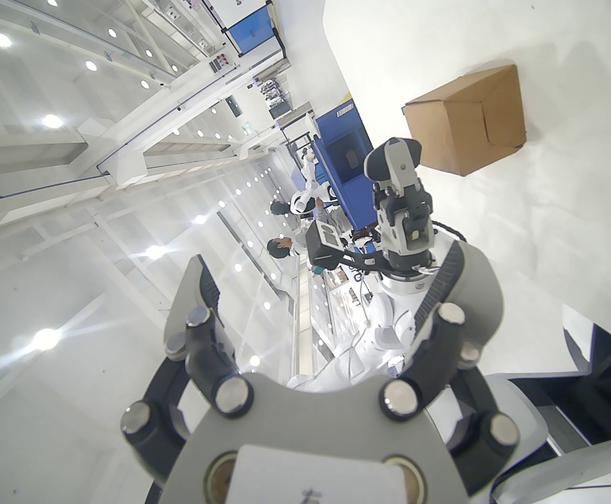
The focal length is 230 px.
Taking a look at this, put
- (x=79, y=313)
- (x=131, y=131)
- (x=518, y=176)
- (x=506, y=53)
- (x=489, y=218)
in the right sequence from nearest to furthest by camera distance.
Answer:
(x=506, y=53) < (x=518, y=176) < (x=489, y=218) < (x=79, y=313) < (x=131, y=131)

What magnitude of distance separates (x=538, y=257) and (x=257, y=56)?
18.893 feet

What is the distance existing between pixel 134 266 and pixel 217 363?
16.000 ft

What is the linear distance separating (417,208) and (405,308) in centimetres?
14.2

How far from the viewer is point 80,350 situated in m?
2.772

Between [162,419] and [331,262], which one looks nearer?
[162,419]

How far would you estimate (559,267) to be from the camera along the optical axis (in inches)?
10.45

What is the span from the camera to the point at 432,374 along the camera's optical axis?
0.211 ft

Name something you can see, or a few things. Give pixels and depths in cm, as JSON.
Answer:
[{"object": "carton", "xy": [463, 119], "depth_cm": 21.8}]

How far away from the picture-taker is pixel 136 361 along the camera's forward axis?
323.4cm

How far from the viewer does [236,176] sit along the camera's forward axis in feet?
23.214

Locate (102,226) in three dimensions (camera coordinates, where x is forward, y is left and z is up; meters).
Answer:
(3.627, 3.611, 0.248)

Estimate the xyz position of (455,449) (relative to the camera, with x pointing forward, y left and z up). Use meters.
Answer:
(0.063, -0.041, -0.061)

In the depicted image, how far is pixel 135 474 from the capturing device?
8.322ft

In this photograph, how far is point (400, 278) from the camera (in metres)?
0.286

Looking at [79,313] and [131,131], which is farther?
[131,131]

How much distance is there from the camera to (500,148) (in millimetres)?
229

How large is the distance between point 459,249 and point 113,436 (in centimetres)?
446.8
